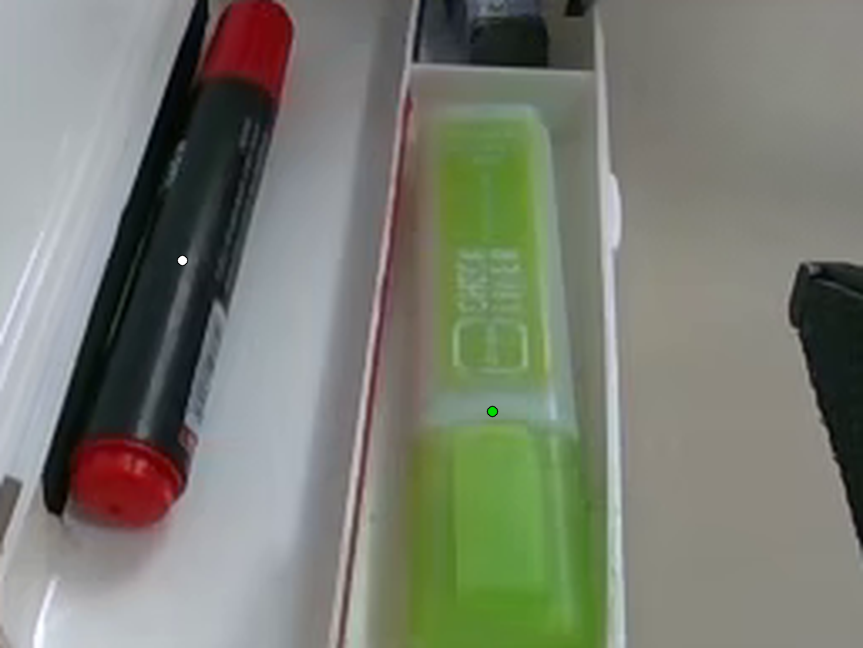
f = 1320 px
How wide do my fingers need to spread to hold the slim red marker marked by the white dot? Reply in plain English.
roughly 0.7 in
